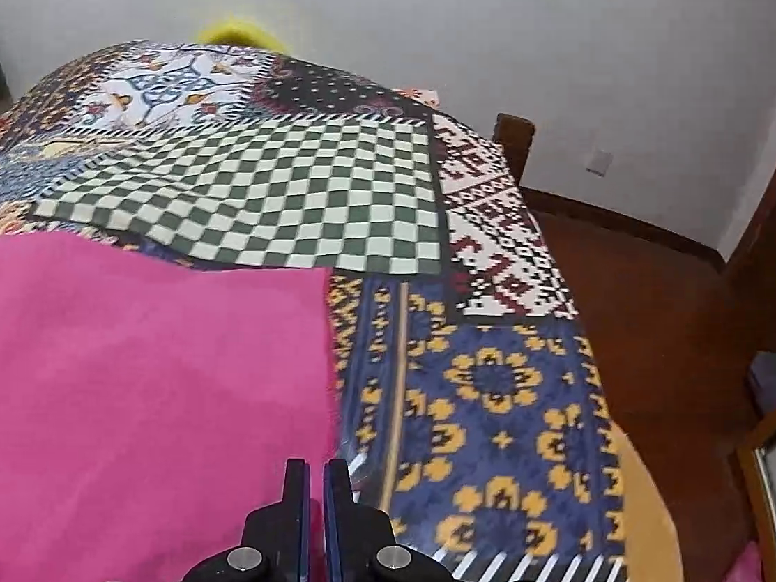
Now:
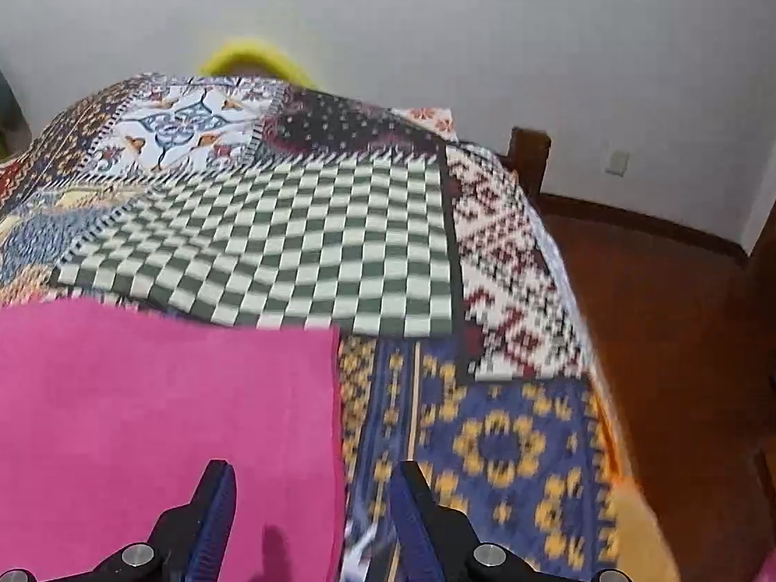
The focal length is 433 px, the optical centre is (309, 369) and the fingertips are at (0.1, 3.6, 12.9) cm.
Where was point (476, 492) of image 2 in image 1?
[473, 418]
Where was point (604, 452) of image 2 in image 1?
[600, 392]
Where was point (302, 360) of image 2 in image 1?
[285, 292]
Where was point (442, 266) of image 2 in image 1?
[429, 214]
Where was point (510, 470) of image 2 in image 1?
[506, 399]
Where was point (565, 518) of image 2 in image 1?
[568, 449]
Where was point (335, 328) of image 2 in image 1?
[323, 268]
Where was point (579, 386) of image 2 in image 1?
[571, 326]
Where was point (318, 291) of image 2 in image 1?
[302, 232]
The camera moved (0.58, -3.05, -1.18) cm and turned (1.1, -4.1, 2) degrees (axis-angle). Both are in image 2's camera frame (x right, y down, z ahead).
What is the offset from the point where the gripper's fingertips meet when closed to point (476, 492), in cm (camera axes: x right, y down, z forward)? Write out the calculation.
Match in image 1: (473, 418)
Lens distortion: too large to triangulate
Estimated depth ~ 16.4 cm
Right of the camera ~ 6.9 cm
Down from the camera ~ 5.1 cm
From the fingertips = (right, down, depth) - fingertips = (6.9, 5.1, 16.4) - (0.1, 3.6, 12.9) = (6.8, 1.5, 3.5) cm
If I closed now, would that point be between the fingertips? no
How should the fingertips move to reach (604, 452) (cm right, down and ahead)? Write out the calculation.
Match in image 1: (600, 392)
Lens distortion: too large to triangulate
Estimated depth ~ 16.5 cm
Right of the camera ~ 13.8 cm
Down from the camera ~ 3.9 cm
From the fingertips = (right, down, depth) - fingertips = (13.8, 3.9, 16.5) - (0.1, 3.6, 12.9) = (13.7, 0.3, 3.6) cm
If I closed now, would that point be between the fingertips? no
